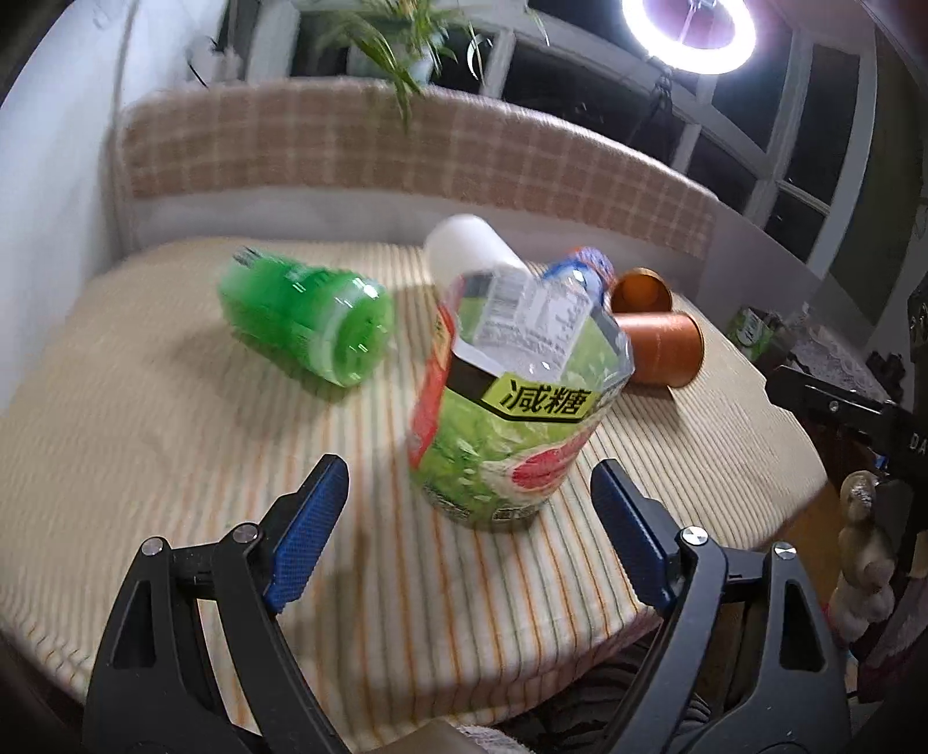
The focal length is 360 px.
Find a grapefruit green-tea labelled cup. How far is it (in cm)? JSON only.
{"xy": [510, 430], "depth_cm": 12.4}
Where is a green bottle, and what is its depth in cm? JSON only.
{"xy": [330, 318], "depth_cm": 17.9}
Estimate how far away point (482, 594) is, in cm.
14.1
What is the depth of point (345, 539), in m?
0.146
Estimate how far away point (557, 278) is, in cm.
29.2
